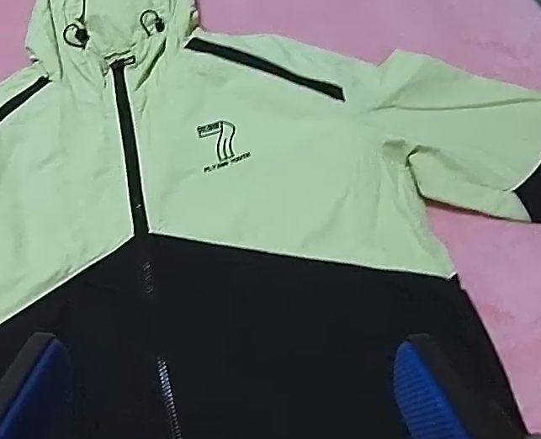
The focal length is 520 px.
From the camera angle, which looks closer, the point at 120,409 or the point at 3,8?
the point at 120,409

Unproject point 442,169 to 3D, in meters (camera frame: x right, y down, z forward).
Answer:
(0.173, -0.049, 0.494)

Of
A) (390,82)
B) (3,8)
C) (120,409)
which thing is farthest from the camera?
(3,8)

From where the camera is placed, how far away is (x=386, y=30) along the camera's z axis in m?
0.63

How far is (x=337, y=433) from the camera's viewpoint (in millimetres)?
373

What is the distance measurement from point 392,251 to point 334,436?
0.17m

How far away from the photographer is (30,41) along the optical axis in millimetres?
592

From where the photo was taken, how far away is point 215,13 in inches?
25.48

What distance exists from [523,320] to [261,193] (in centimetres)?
28.1

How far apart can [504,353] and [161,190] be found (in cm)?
36.3

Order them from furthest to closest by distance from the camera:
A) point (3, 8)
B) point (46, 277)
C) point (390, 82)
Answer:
1. point (3, 8)
2. point (390, 82)
3. point (46, 277)

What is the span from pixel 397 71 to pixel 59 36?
1.406 feet

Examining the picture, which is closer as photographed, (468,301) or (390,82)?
(468,301)

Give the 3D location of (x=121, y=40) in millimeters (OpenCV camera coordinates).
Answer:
(-185, -225, 601)

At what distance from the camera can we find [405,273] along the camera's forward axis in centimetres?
44.7

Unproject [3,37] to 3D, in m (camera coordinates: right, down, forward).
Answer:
(-0.382, -0.263, 0.638)

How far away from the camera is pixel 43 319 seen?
0.42m

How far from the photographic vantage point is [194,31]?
2.016 ft

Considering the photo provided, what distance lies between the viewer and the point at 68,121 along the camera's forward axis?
1.780ft

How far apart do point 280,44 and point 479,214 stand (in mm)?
312

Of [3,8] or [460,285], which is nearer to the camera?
[460,285]

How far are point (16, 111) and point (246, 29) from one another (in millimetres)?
307

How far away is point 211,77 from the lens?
1.886ft
